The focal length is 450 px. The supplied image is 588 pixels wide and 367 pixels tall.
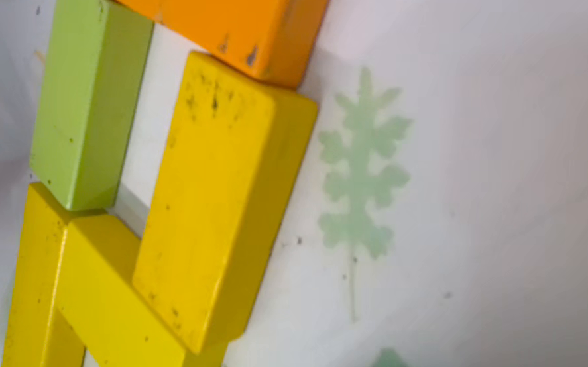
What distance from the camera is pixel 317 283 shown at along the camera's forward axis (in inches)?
3.98

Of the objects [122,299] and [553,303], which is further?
[122,299]

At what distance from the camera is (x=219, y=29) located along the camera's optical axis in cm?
9.7

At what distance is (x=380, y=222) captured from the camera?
90 millimetres

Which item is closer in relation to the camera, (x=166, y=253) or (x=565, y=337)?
(x=565, y=337)

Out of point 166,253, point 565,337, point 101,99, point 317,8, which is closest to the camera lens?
point 565,337

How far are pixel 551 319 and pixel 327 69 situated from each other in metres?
0.061

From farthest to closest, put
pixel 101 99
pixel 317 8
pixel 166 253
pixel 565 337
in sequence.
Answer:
1. pixel 101 99
2. pixel 166 253
3. pixel 317 8
4. pixel 565 337

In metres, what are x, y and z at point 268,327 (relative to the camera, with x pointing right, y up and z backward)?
(-0.006, -0.033, -0.112)

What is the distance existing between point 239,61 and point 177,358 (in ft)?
0.224

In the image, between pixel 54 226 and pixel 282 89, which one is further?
pixel 54 226

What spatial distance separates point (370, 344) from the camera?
9.4 cm

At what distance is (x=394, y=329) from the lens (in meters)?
0.090

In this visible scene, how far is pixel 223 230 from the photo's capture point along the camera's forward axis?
3.92 inches

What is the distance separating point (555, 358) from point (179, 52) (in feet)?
0.365

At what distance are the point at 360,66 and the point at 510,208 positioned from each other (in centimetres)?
3.8

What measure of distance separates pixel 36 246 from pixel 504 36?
156mm

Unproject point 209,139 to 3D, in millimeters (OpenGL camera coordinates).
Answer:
(-19, 9, -100)

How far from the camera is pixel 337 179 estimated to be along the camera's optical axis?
0.096 meters

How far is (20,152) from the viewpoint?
195 millimetres

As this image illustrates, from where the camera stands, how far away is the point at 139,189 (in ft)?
0.470

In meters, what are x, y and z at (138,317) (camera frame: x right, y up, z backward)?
(-0.040, -0.033, -0.121)
